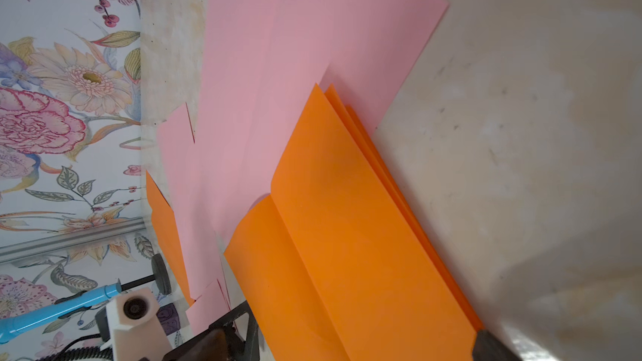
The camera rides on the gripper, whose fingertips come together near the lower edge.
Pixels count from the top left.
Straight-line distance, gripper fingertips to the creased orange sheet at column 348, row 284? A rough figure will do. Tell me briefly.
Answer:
approx 0.05 metres
